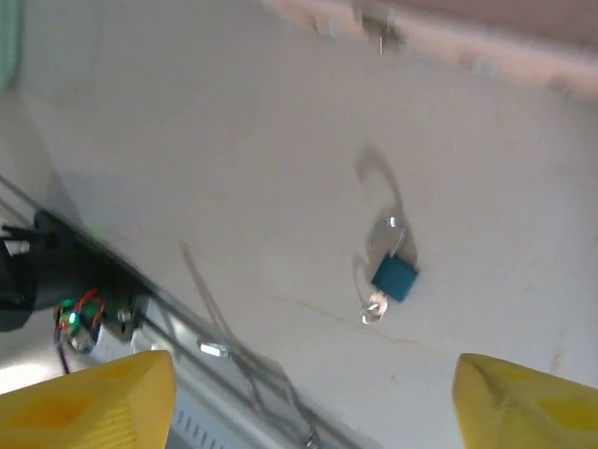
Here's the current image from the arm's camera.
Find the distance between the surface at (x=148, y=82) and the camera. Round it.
39 centimeters.

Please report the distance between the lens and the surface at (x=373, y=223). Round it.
28 centimeters.

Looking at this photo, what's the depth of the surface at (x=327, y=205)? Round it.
30 centimeters.

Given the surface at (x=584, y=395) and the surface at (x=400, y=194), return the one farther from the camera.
The surface at (x=400, y=194).

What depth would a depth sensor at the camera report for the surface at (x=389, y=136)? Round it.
27 centimeters.

